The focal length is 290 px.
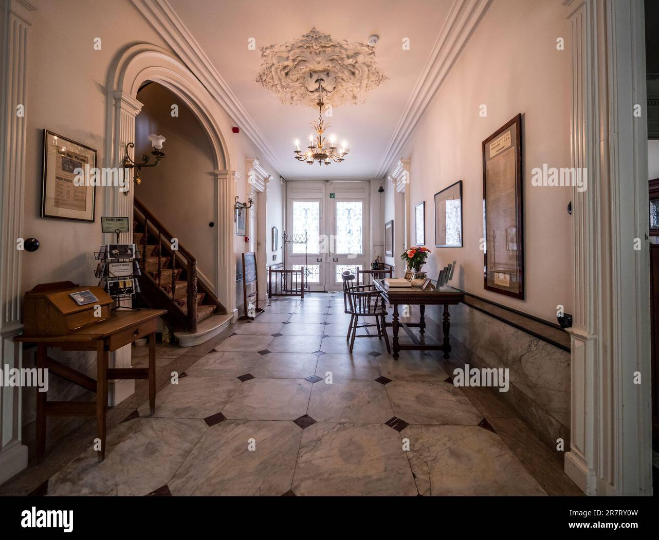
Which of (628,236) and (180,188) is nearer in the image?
(628,236)

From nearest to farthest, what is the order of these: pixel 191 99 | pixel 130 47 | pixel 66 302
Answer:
pixel 66 302 < pixel 130 47 < pixel 191 99

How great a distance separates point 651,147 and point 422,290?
9.40 ft

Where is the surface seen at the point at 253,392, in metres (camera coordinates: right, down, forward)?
(-0.70, 1.12, 2.60)

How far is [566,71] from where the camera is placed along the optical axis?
1689 mm

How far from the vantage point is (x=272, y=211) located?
25.2 ft

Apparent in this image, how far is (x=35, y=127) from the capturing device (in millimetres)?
1797

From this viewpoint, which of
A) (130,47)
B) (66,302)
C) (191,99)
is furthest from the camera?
(191,99)

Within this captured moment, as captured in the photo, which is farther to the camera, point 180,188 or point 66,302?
point 180,188

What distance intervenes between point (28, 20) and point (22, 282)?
1.54 meters

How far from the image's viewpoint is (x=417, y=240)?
5.25 metres

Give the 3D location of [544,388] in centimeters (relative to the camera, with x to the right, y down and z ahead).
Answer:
(142, 78, 189)

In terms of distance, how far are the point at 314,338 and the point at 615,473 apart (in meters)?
3.30

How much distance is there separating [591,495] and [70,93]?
399 centimetres

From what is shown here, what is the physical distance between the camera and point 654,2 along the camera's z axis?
1926 millimetres

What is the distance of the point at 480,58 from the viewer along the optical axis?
2.74 m

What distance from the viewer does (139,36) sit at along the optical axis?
276 cm

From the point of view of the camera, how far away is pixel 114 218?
2173 millimetres

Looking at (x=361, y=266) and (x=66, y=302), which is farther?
(x=361, y=266)

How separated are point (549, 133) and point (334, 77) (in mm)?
2875

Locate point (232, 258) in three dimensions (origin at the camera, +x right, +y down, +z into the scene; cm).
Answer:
(-171, -20, 500)

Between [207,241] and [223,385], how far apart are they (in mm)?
2876

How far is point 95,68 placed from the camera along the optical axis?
7.36ft
